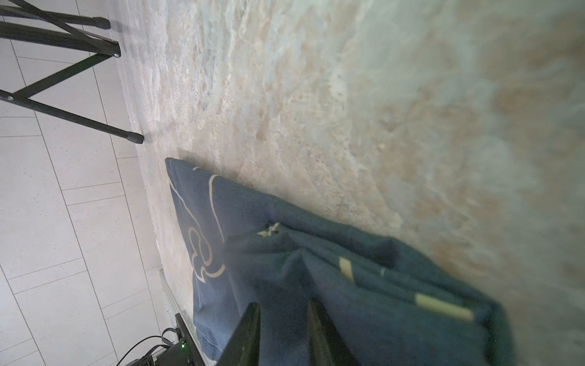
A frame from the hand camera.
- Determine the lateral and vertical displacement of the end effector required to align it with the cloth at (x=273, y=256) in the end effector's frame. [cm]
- 0.8 centimeters left, 1.0 centimeters up
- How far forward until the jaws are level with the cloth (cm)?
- 2.0 centimeters
